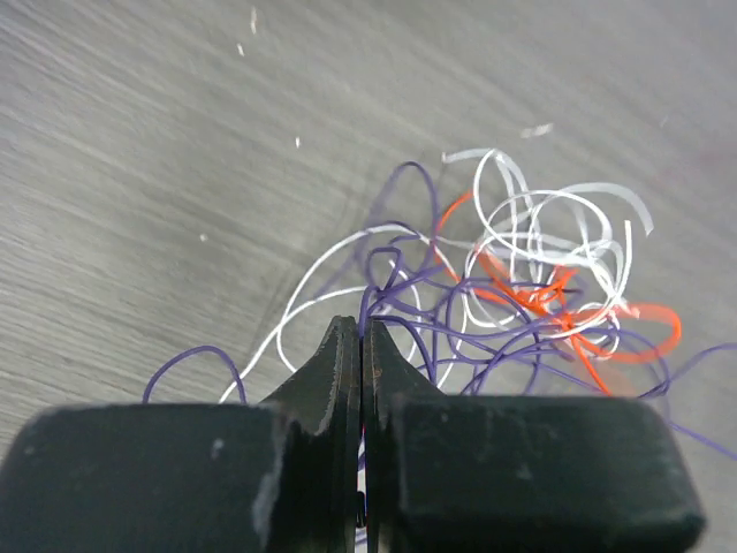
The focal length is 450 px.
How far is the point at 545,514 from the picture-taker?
2.9cm

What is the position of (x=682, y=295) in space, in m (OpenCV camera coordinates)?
(0.237, 0.013, 0.339)

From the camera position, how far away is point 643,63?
32.2cm

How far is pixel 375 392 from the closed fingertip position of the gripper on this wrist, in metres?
0.064

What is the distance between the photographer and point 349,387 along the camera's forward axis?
89mm

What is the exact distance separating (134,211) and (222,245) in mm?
46

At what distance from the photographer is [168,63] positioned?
0.746 feet

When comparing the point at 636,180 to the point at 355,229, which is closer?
the point at 355,229

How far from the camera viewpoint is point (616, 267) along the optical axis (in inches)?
12.57

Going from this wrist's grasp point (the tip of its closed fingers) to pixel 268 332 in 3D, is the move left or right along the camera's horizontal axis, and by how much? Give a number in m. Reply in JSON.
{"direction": "left", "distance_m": 0.052}

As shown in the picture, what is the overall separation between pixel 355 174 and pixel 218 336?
117 mm

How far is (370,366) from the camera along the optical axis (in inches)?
3.95

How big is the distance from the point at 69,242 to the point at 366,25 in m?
0.197

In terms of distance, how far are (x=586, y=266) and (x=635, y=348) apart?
0.245ft

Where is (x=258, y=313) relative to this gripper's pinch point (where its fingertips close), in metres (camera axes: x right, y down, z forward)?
(-0.057, 0.001, 0.095)

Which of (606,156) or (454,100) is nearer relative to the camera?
(454,100)

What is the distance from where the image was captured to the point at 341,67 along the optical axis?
0.255 metres

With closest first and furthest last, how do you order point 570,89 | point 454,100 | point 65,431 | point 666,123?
1. point 65,431
2. point 454,100
3. point 570,89
4. point 666,123

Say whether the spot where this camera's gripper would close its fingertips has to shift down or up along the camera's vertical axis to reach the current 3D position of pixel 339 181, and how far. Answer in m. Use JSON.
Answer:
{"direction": "up", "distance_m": 0.073}

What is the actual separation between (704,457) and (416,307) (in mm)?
276

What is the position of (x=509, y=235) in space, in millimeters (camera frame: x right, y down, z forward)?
(90, -28, 292)

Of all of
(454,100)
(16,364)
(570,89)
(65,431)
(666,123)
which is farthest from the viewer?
(666,123)

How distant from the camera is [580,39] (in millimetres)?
305

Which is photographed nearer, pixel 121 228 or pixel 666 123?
pixel 121 228

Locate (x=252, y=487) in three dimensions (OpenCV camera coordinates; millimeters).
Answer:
(-8, 14, 30)

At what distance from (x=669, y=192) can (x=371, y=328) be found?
1.019 feet

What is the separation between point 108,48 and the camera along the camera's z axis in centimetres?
21.9
